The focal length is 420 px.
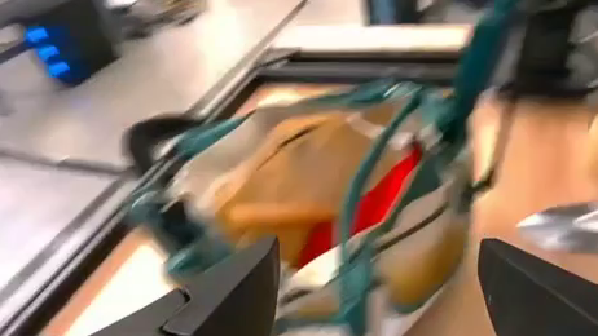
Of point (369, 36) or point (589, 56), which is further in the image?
point (369, 36)

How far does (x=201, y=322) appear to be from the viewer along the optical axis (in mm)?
64

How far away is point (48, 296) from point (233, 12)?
143.42 inches

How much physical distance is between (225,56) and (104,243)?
277.6cm

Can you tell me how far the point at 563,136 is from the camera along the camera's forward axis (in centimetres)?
38.9

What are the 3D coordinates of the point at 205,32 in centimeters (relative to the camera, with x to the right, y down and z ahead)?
(-73.0, -106.5, 345.8)

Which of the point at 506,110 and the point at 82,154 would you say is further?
the point at 82,154

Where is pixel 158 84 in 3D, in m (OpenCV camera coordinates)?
(-0.912, -0.544, 2.885)

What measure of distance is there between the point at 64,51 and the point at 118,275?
10.272 feet

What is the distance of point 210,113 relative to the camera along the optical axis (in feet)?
1.764

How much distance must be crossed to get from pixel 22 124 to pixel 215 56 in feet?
4.178

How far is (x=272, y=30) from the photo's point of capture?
125.66 inches

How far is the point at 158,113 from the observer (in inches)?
101.03

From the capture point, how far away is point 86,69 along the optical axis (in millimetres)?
3176

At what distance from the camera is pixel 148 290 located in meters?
0.358

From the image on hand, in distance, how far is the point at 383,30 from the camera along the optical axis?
65.2 cm

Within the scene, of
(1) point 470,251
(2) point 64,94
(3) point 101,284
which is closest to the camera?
(1) point 470,251
